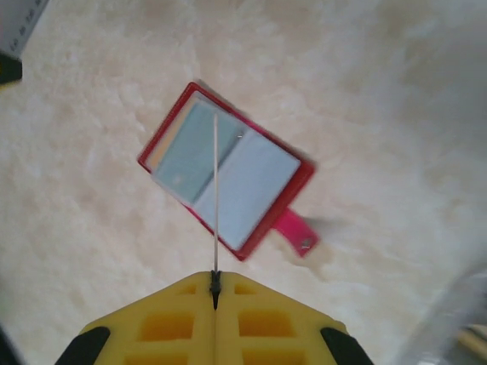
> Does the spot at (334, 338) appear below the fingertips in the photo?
yes
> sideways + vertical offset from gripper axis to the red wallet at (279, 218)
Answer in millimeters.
right 55 / down 92
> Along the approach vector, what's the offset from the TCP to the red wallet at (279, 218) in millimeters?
167
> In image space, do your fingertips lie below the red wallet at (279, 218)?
yes
